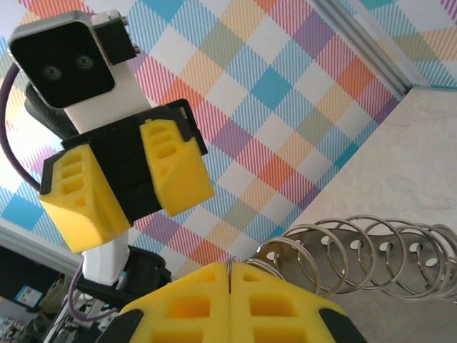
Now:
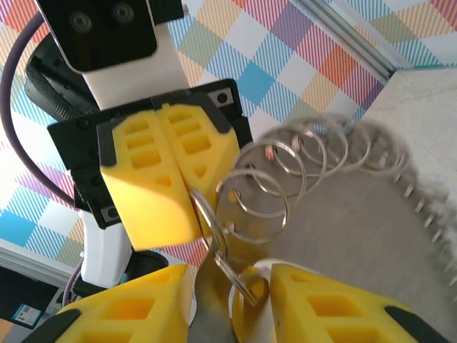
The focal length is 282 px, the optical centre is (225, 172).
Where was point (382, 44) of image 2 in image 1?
[402, 61]
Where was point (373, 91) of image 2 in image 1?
[388, 105]
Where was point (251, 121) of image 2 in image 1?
[265, 126]
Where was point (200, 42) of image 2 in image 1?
[222, 43]
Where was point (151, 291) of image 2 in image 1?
on the gripper
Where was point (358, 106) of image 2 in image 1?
[370, 118]
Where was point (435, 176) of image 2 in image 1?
[445, 200]
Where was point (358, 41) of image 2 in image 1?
[378, 55]
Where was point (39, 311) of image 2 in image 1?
[41, 294]
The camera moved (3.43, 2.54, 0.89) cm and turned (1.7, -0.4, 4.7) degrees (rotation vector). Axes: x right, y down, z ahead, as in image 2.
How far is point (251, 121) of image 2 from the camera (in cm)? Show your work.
Match in image 1: (265, 126)
Lens distortion: small
With the camera's turn undone = (265, 126) rotated by (-1.7, 0.4, -4.7) degrees = (263, 131)
Parallax in x = 263 - 251 = 12 px
Pixels from centre = 263 - 225 = 38 px
Depth = (focal length * move right - pixels from centre * move ahead) / parallax = (282 * 3.43 - 38 * 0.89) / 12 = (967.26 - 33.82) / 12 = 933.44 / 12 = 77.8 cm
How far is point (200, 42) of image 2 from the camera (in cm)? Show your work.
Match in image 1: (222, 43)
Lens distortion: small
With the camera's turn undone = (222, 43) rotated by (-1.7, 0.4, -4.7) degrees = (214, 54)
Parallax in x = 214 - 200 = 14 px
Pixels from centre = 214 - 225 = -11 px
Depth = (focal length * move right - pixels from centre * move ahead) / parallax = (282 * 3.43 - (-11) * 0.89) / 14 = (967.26 - (-9.79)) / 14 = 977.05 / 14 = 69.8 cm
